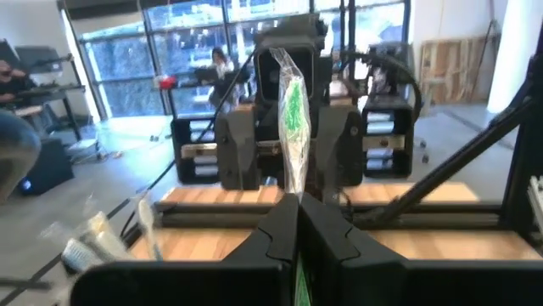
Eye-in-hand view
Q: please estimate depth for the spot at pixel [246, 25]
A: 4.083 m
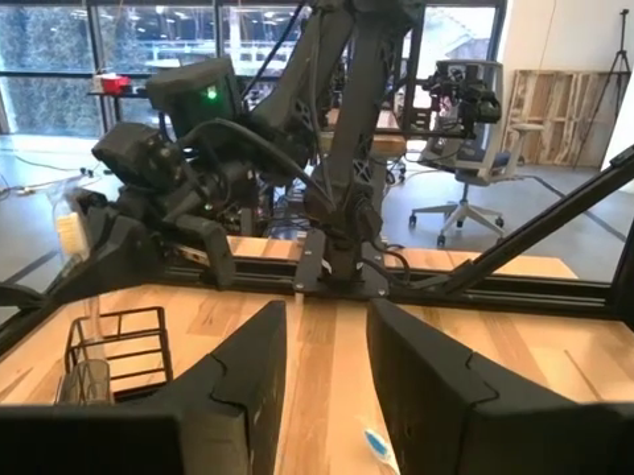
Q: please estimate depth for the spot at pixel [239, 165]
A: 0.395 m
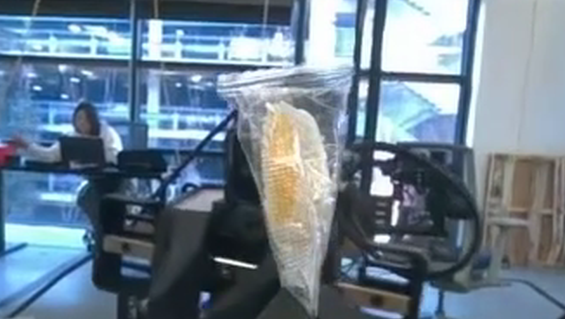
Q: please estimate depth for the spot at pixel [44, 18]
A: 4.570 m
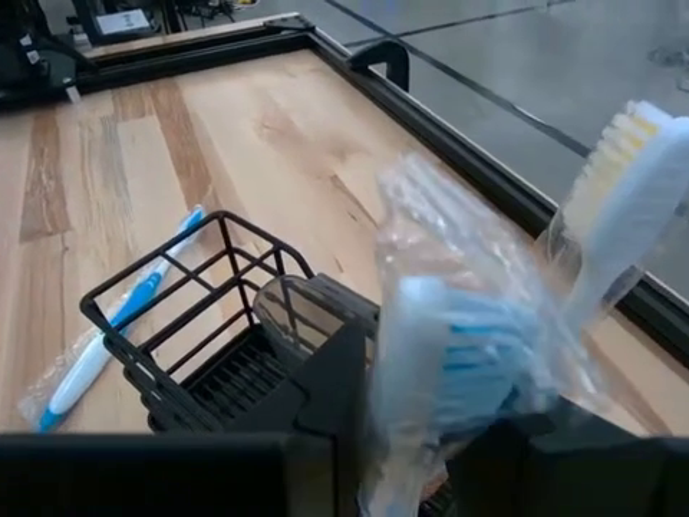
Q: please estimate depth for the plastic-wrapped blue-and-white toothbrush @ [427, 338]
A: 0.066 m
